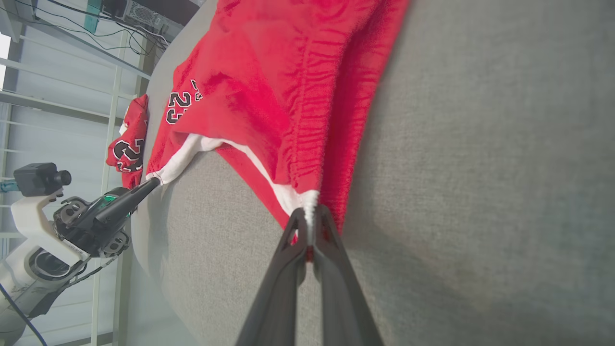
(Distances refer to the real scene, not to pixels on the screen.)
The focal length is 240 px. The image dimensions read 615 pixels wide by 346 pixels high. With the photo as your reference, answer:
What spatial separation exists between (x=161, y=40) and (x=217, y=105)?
1553 millimetres

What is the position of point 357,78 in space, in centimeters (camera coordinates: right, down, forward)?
(2.5, -4.5, 11.6)

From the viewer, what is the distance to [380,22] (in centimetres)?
11.2

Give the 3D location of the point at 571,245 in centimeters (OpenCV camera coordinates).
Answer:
(7.8, 2.2, 6.6)

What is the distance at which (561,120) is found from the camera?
7.2cm

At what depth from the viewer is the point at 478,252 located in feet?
0.27

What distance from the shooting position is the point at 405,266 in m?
0.10

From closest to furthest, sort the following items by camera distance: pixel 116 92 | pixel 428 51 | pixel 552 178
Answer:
pixel 552 178, pixel 428 51, pixel 116 92

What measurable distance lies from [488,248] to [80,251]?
14.88 inches

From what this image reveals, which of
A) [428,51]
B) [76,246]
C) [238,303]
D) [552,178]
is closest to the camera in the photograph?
[552,178]

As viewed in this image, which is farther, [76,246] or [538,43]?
[76,246]

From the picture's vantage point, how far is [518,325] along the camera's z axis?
0.07 meters

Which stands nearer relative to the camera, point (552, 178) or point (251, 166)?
point (552, 178)

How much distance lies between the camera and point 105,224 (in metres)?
0.28

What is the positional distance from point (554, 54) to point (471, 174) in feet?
0.16

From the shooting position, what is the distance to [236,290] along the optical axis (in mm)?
170

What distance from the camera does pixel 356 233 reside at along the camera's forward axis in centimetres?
11.5

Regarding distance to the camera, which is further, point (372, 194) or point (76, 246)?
point (76, 246)

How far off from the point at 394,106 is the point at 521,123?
4.5 centimetres

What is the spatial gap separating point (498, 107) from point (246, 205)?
6.05 inches

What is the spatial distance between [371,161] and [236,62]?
119 mm

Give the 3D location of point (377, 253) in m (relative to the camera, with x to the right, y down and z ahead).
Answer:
(0.031, 0.037, 0.105)

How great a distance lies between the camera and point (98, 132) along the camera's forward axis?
1.79 metres
